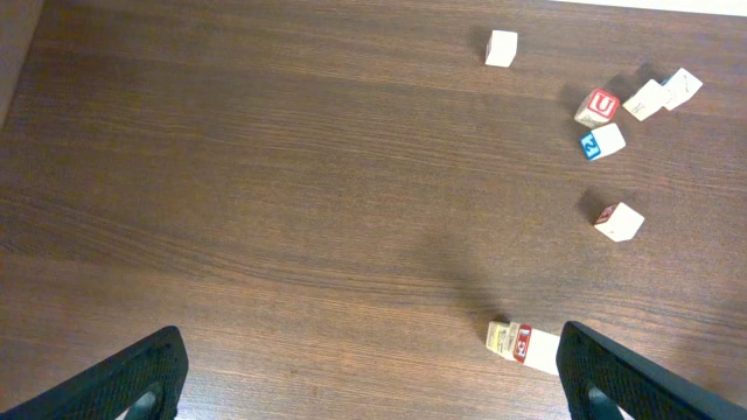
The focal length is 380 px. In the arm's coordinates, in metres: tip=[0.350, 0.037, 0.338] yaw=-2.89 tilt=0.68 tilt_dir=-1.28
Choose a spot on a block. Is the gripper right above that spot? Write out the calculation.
Block: at (619, 223)
Spot straight below the gripper: (383, 307)
Offset right in the picture ≈ 0.261 m
Offset up in the picture ≈ 0.092 m
Picture right, in the arm's axes = (cos(yaw), sin(yaw)) = (cos(-2.89), sin(-2.89)) = (-0.969, -0.249)
Picture up, in the arm's axes = (-sin(yaw), cos(yaw)) = (0.249, -0.969)
Move = offset right · picture right + offset up · picture up = 0.261 · (-0.969, -0.249) + 0.092 · (0.249, -0.969) = (-0.230, -0.154) m
Target = tip + move = (0.350, 0.037) + (-0.230, -0.154) = (0.120, -0.117) m
Length of the move = √((-0.230)² + (-0.154)²) = 0.277 m
Lined up (within 0.02 m)? 0.277 ≥ 0.02, so no
